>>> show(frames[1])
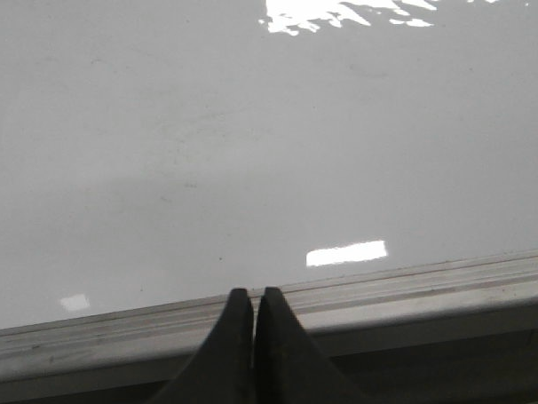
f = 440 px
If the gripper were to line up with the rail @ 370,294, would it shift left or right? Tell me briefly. Right, as far as I can tell.
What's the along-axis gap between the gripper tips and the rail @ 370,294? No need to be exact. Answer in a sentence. It's 5 centimeters.
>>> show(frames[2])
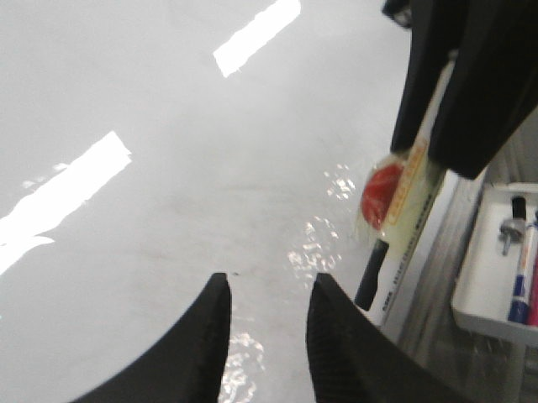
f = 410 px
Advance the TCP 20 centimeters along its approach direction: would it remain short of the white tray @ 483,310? Yep
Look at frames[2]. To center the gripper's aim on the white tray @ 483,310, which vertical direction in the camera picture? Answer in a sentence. The gripper should go down.
